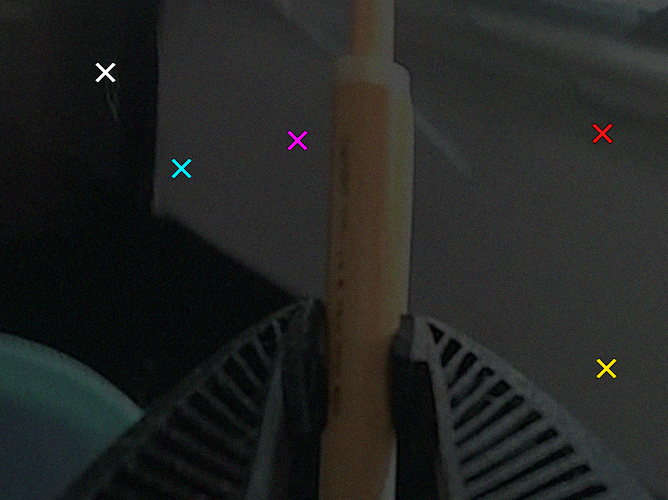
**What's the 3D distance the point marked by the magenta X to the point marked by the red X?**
Around 26.4 centimetres.

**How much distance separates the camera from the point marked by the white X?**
Around 74.9 centimetres.

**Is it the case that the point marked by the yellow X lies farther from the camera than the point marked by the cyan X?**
Nope.

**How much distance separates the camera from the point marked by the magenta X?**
Around 64.7 centimetres.

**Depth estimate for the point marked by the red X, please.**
Around 45.6 centimetres.

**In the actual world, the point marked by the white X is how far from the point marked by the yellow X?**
Around 50.0 centimetres.

